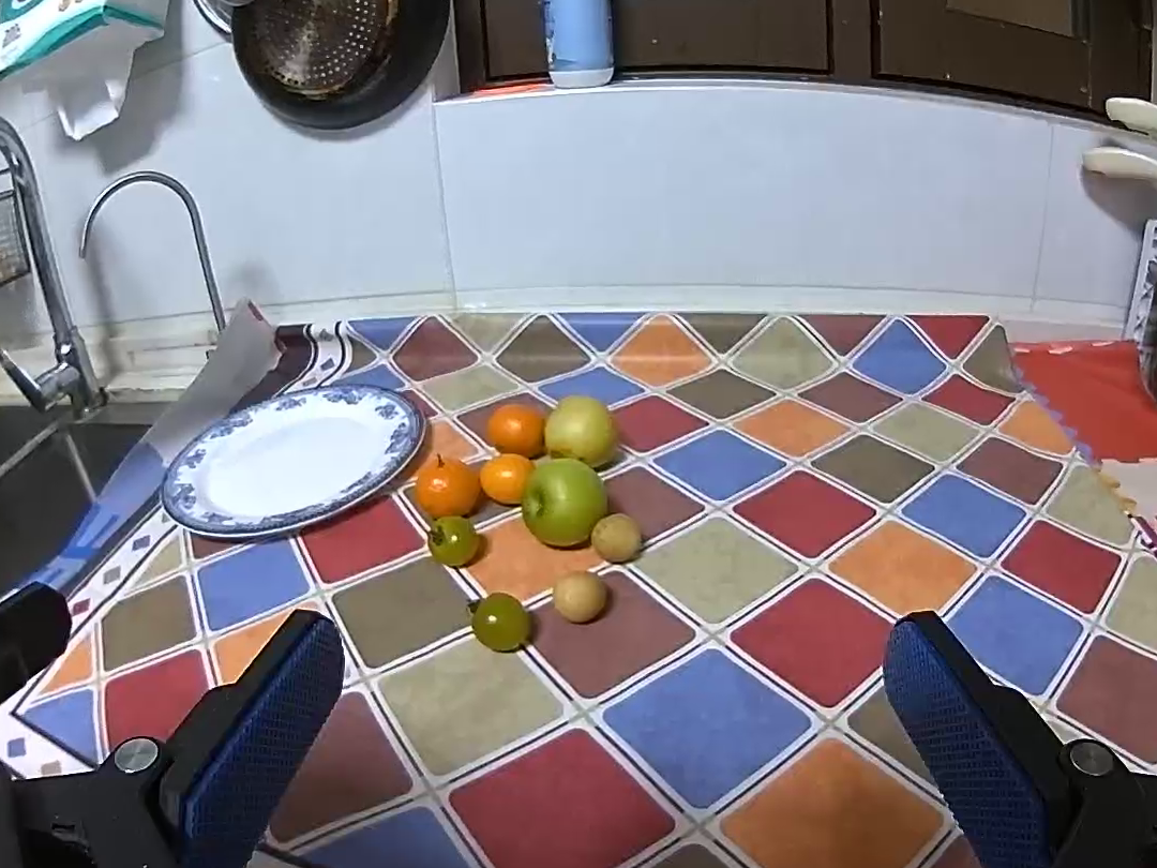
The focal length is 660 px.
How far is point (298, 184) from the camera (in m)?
0.584
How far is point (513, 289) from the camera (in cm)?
62.4
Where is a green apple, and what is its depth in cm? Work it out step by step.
Location: (564, 500)
Endpoints: (538, 538), (586, 465)
Size in the image = √((586 - 538)² + (538 - 465)²) = 87 px
Physical size ≈ 4.9 cm
Distance from the camera = focal length × physical size / size in the image = 660 × 4.9 / 87 = 37.2 cm
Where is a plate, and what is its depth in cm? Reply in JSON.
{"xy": [290, 461], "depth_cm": 47.3}
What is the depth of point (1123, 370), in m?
0.525
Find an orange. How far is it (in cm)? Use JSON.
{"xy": [505, 476], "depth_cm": 40.9}
